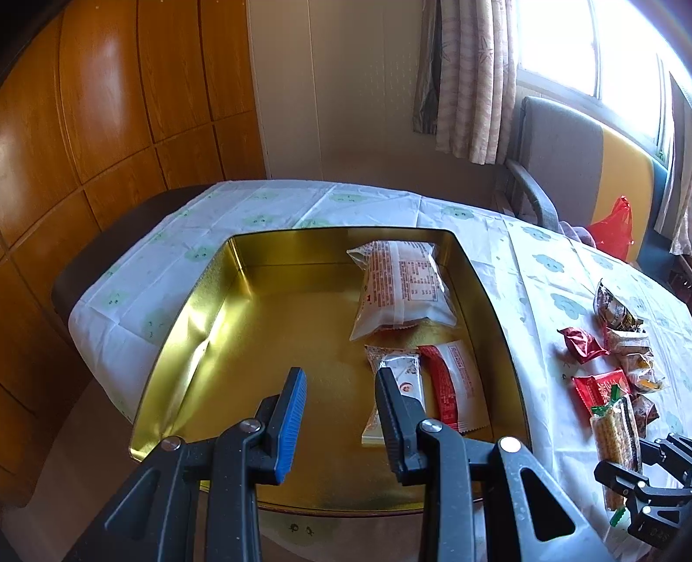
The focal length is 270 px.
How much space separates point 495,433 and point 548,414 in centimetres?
6.8

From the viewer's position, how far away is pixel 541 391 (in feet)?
0.62

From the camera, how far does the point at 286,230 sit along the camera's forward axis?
1.020 feet

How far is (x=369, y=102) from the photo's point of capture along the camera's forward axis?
46.19 inches

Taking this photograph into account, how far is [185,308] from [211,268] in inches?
2.49

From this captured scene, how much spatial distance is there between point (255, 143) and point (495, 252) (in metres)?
1.62

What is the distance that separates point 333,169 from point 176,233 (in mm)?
1227

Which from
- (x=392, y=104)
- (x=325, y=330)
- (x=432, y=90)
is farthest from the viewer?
(x=392, y=104)

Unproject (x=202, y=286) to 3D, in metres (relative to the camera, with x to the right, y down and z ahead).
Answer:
(-0.149, 0.004, 0.253)

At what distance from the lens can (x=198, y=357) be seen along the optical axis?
0.23 meters

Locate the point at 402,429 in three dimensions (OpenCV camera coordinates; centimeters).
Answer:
(1.8, 4.5, 7.2)

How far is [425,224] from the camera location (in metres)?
0.42

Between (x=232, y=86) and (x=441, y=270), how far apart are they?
5.123 ft

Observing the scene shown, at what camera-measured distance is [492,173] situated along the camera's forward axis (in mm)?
1154

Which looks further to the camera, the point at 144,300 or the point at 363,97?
the point at 363,97

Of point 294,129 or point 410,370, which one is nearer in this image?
point 410,370

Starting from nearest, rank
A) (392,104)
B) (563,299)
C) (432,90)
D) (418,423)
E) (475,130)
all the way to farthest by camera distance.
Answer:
(418,423) → (563,299) → (475,130) → (432,90) → (392,104)

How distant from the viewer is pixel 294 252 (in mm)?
326

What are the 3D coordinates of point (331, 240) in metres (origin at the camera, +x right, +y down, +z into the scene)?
(-0.017, -0.049, 0.317)

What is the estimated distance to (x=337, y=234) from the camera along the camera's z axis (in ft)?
1.02

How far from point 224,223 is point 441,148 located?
96.1 cm

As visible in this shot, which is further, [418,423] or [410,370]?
[410,370]

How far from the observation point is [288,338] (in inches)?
10.02
